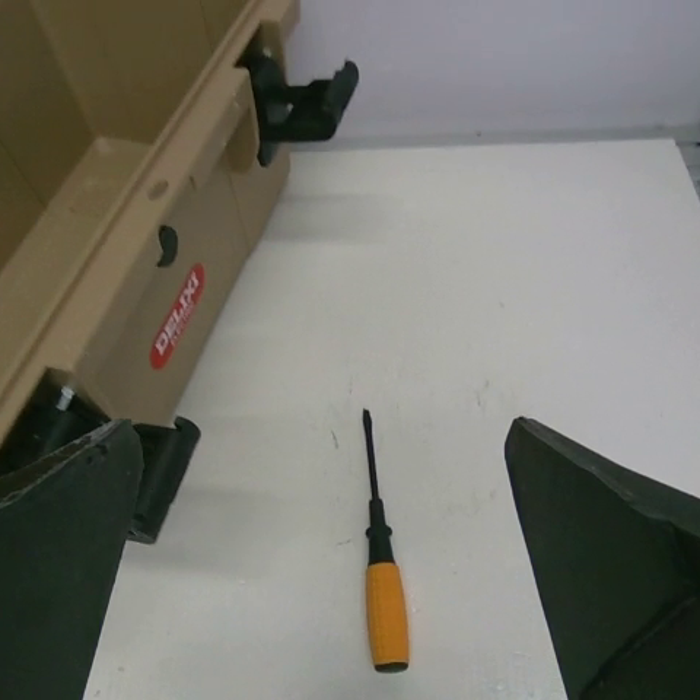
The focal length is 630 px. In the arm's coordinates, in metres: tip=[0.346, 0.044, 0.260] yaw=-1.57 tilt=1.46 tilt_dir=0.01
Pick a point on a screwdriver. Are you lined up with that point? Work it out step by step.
Screwdriver: pixel (384, 591)
Spot straight below the gripper: (365, 622)
Gap right in the picture ≈ 0.011 m
Gap up in the picture ≈ 0.015 m
Picture right, in the arm's axes = (cos(yaw), sin(yaw)) = (cos(-1.57), sin(-1.57)) = (0.001, -1.000)
Picture up, in the arm's axes = (-sin(yaw), cos(yaw)) = (1.000, 0.001)
Move = gap right · picture right + gap up · picture up = 0.011 · (0.001, -1.000) + 0.015 · (1.000, 0.001) = (0.015, -0.011) m
Goal = tip + move = (0.346, 0.044) + (0.015, -0.011) = (0.361, 0.033) m
Distance to move = √(0.015² + (-0.011)²) = 0.019 m
Lined up (within 0.02 m)? 0.019 < 0.02, so yes
